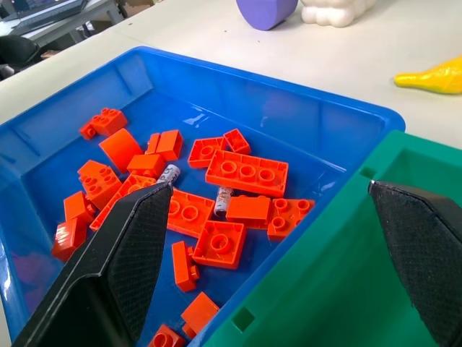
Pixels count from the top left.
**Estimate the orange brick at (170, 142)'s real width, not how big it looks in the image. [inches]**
0.8 inches.

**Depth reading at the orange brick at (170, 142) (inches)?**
10.9 inches.

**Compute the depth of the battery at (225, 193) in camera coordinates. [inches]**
8.5 inches.

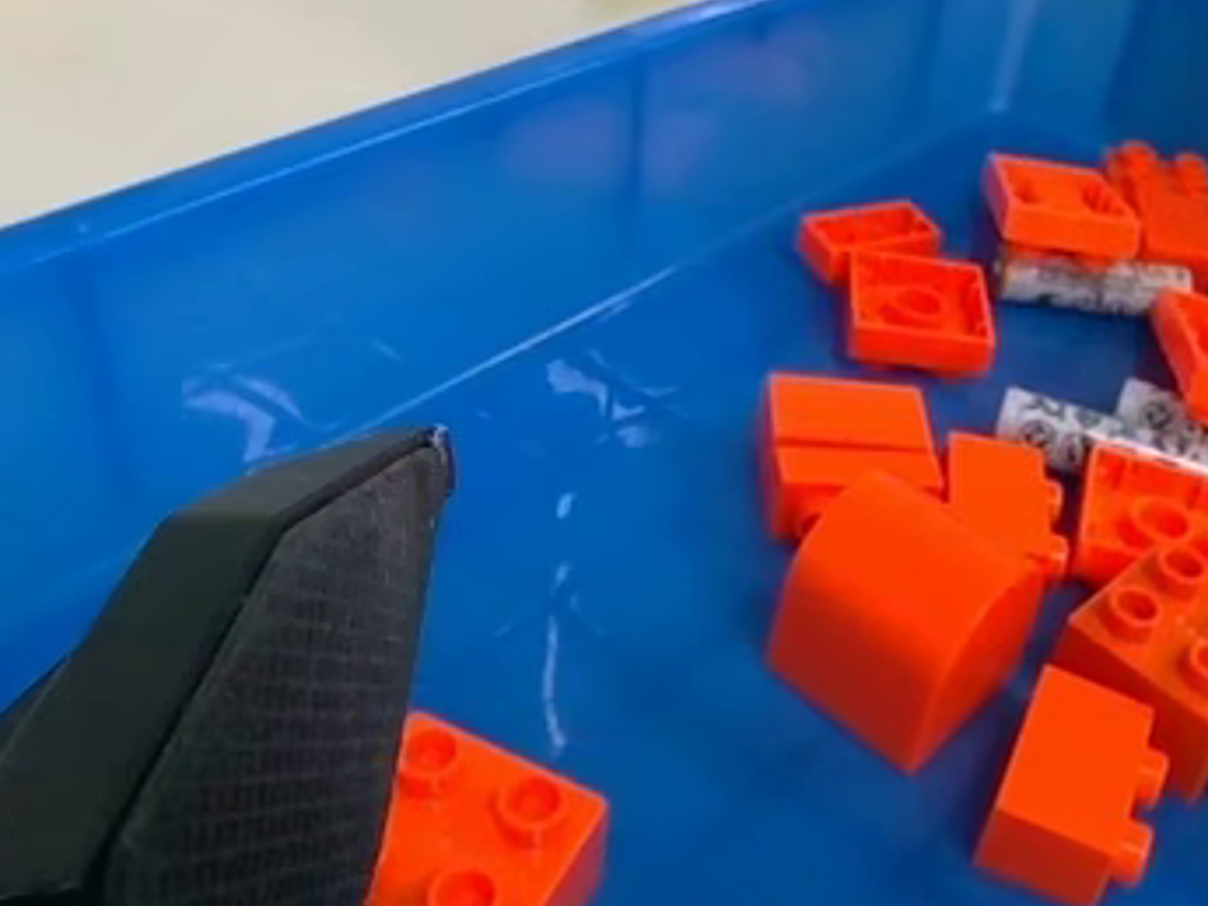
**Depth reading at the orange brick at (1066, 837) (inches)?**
7.6 inches.

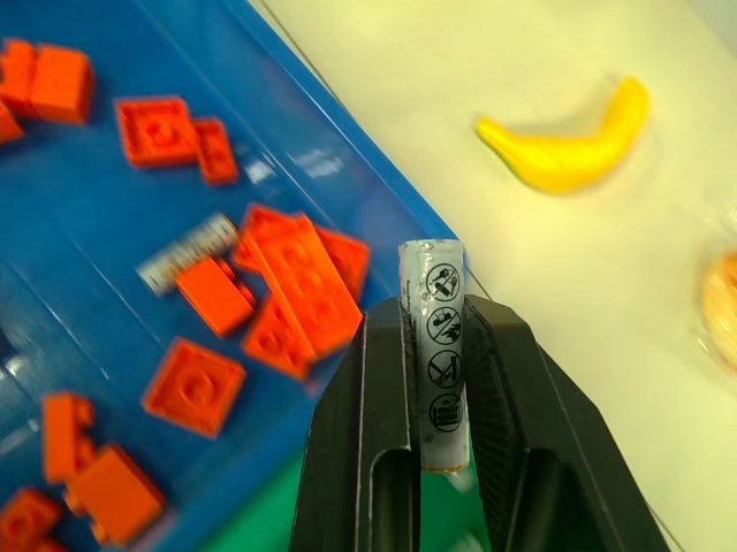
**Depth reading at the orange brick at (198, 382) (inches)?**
7.5 inches.

